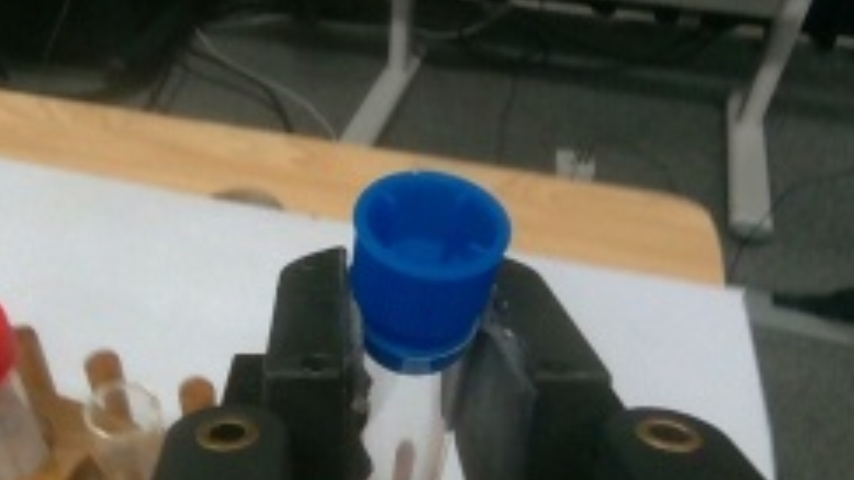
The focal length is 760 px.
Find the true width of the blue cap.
15 millimetres
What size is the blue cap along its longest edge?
21 millimetres
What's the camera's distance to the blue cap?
85 millimetres
